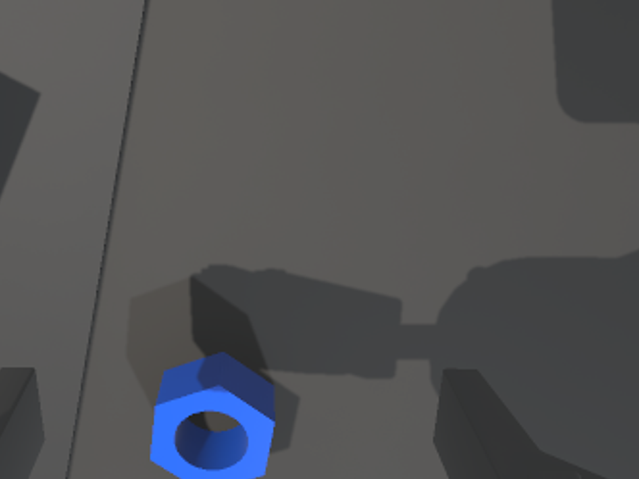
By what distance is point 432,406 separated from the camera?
0.657ft

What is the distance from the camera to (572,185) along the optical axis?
0.177 m

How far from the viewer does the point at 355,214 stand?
17.6 centimetres

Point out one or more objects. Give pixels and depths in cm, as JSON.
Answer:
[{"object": "nut", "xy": [204, 447], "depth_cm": 19.2}]

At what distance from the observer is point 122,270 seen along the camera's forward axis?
0.177 meters

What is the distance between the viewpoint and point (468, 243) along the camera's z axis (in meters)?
0.181

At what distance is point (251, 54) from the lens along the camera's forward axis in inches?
6.27

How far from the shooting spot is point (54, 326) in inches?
7.09
